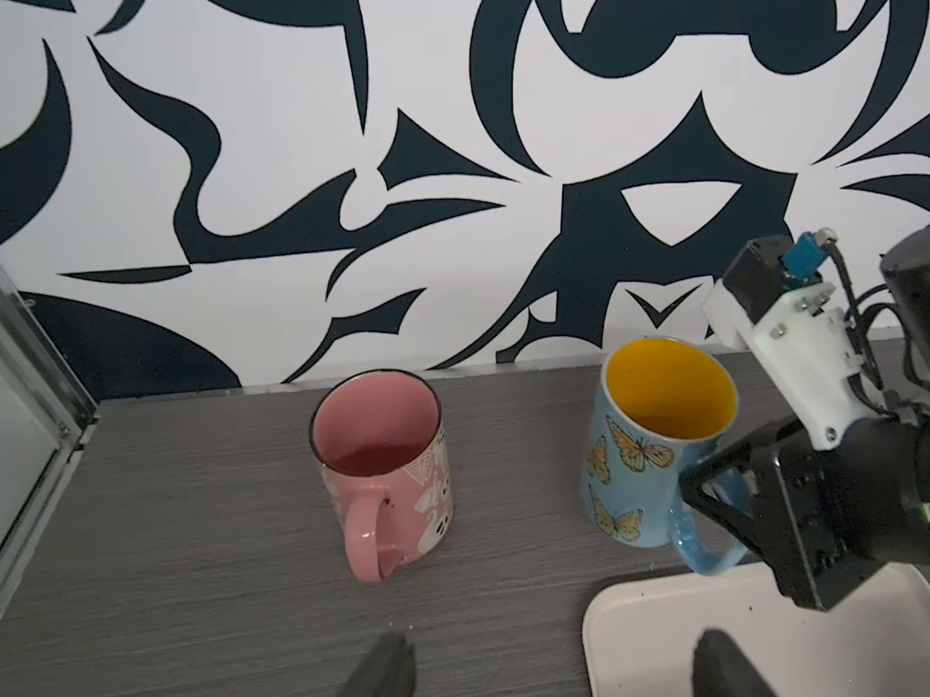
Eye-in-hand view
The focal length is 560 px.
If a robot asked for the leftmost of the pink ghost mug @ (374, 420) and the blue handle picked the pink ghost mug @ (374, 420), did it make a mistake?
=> no
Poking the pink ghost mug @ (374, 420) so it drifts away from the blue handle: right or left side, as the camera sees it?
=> right
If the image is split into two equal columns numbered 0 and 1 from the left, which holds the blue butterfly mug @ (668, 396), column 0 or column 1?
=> column 1
